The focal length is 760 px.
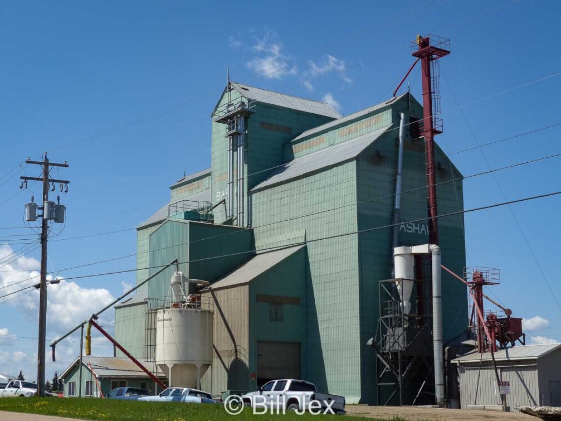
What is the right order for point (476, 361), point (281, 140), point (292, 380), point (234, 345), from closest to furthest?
1. point (292, 380)
2. point (476, 361)
3. point (234, 345)
4. point (281, 140)

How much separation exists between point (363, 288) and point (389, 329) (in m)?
3.25

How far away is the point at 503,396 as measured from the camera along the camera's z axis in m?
41.2

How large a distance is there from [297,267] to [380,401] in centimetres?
1091

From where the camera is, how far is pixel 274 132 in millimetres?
63499

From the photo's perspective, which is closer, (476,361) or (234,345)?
(476,361)

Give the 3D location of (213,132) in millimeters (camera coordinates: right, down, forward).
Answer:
(-6020, -6966, 67868)

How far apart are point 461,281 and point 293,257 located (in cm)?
1163

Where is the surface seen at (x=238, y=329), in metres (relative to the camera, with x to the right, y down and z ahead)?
(-2.89, 8.13, 51.84)

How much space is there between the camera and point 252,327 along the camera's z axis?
51.0 metres

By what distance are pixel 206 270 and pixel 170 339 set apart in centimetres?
699

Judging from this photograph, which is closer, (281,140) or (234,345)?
(234,345)

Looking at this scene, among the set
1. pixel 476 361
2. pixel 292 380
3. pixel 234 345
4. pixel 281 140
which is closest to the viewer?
pixel 292 380

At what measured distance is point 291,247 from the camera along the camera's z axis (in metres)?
55.2

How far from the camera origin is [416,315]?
48.4m

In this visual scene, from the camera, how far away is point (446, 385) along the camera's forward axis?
46543mm

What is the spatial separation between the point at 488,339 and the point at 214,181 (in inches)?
1212

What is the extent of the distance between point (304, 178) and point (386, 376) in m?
15.2

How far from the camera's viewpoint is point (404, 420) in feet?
90.1

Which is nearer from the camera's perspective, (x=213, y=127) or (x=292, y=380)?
(x=292, y=380)

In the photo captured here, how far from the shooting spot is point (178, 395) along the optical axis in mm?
39057

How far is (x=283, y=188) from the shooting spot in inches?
2239

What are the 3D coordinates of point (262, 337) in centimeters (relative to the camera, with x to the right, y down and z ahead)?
(-121, 857, 5150)
